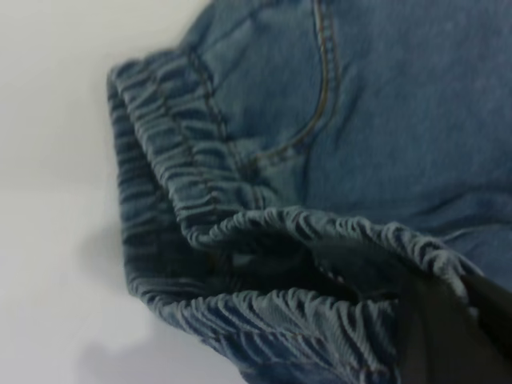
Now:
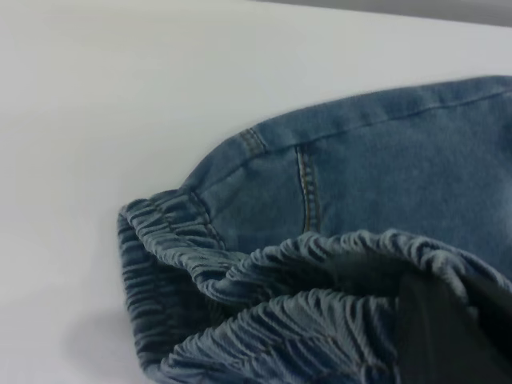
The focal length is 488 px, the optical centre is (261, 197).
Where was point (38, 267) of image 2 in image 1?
[18, 134]
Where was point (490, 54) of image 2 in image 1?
out of view
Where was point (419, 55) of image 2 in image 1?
out of view
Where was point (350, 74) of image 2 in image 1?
out of view
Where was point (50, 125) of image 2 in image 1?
out of view
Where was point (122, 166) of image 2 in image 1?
[102, 20]
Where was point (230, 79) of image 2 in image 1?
out of view
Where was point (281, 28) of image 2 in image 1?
out of view
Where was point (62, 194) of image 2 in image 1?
[36, 53]
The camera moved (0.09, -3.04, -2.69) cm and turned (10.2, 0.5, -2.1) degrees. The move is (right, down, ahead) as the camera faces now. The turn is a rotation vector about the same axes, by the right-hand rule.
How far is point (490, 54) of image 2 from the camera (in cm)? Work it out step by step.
Match in image 1: out of view, so can't triangulate
Estimated depth ≈ 40.7 cm
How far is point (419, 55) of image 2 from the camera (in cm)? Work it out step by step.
Match in image 1: out of view, so can't triangulate
Estimated depth ≈ 39.1 cm
